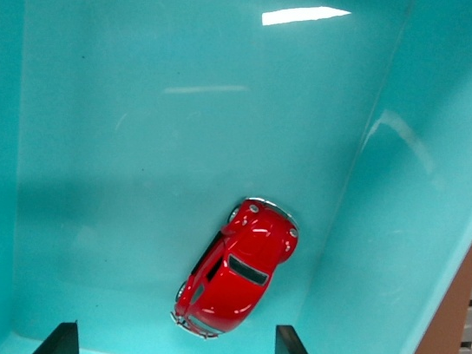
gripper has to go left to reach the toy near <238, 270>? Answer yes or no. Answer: no
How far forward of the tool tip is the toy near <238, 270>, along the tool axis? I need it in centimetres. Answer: About 5.9 cm, forward only.
